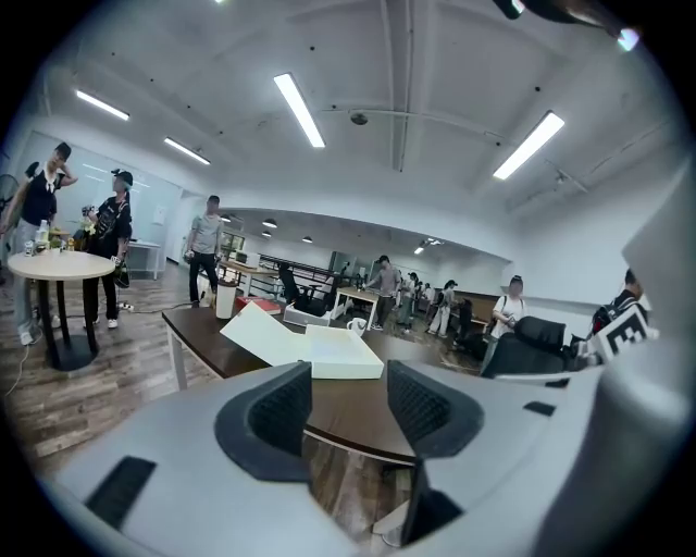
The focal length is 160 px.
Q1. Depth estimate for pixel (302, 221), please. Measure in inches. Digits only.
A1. 199.6

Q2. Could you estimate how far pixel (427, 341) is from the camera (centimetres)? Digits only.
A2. 345.4

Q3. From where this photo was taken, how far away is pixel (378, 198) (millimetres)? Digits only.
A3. 2979

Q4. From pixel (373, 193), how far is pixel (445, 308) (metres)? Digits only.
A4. 3.225

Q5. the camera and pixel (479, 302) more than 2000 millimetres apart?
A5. yes

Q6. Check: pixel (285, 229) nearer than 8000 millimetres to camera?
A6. yes

